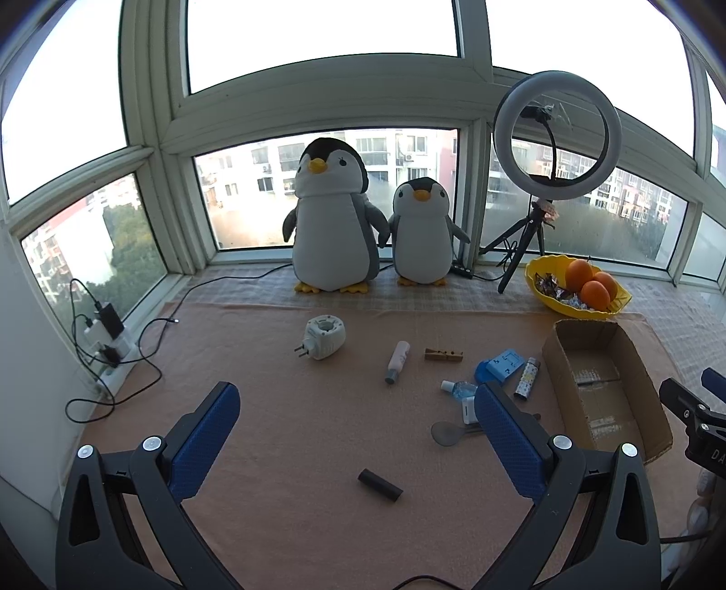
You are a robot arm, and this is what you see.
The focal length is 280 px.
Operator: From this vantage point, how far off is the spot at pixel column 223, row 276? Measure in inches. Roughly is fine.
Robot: 26 inches
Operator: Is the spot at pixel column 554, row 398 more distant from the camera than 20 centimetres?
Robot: yep
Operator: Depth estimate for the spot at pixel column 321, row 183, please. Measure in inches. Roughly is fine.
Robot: 18 inches
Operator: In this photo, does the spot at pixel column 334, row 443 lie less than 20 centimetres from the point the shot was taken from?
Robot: nope
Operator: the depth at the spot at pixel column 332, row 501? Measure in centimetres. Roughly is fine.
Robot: 25 centimetres
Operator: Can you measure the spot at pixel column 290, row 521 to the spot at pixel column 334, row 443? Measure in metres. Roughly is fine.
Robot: 0.12 metres
